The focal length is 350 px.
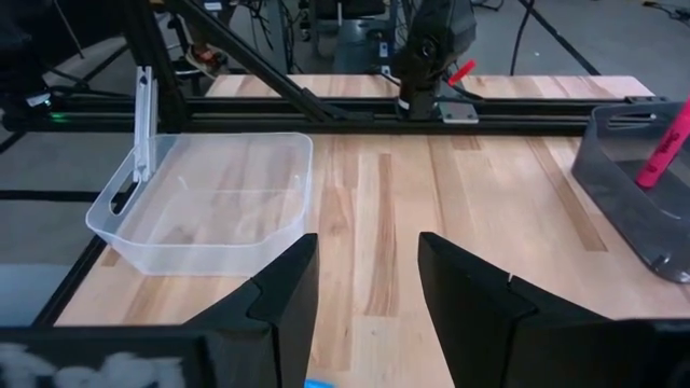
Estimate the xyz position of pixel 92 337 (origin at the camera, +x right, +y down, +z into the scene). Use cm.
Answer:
(-2.5, 1.5, 3.5)

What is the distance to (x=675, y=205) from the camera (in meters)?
0.402

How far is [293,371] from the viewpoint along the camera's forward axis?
0.073m

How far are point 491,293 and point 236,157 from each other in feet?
1.512

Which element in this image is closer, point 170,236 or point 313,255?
point 313,255

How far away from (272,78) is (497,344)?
1.498 feet

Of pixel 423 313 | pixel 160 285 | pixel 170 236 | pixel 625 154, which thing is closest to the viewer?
pixel 423 313

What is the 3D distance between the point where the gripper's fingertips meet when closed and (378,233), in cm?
28.0

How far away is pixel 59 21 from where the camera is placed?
2.654 m

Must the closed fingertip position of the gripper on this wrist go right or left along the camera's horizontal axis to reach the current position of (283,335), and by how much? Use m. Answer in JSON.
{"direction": "left", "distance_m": 0.021}

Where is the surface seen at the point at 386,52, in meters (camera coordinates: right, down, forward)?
(0.259, -0.828, 2.092)

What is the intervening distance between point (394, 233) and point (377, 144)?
16.0 cm

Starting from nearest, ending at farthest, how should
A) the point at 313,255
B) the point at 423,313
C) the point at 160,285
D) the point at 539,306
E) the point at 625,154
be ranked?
the point at 539,306 → the point at 313,255 → the point at 423,313 → the point at 160,285 → the point at 625,154

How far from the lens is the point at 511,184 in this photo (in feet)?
1.425

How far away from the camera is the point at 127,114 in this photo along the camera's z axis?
0.559 metres

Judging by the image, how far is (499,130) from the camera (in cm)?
50.4

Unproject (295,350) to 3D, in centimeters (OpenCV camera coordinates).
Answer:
(-1.0, 3.4, 7.4)

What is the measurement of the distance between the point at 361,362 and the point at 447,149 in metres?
0.312

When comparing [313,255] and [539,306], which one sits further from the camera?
[313,255]

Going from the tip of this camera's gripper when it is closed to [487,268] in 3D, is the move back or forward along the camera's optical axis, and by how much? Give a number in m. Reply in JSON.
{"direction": "back", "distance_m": 0.030}

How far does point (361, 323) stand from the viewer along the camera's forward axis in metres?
0.313

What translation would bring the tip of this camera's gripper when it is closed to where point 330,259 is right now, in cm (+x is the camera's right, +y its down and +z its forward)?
(-2.4, 5.2, 25.5)

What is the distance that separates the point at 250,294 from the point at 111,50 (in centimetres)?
361.3

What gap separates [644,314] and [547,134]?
27.2 cm

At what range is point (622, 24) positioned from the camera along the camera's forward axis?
301.4 centimetres

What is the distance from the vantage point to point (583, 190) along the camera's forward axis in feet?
1.393
